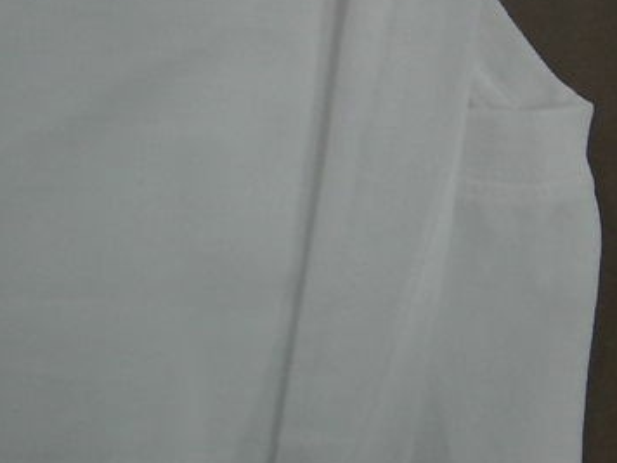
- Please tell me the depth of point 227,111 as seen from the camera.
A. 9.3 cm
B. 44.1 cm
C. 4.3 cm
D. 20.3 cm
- D
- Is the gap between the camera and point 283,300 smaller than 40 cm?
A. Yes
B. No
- A
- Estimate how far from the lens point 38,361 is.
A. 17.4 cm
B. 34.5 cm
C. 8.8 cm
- A
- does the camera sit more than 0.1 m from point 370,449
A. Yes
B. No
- A
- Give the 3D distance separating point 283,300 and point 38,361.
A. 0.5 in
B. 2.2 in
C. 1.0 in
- B
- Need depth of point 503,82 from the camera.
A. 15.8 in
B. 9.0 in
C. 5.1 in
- B
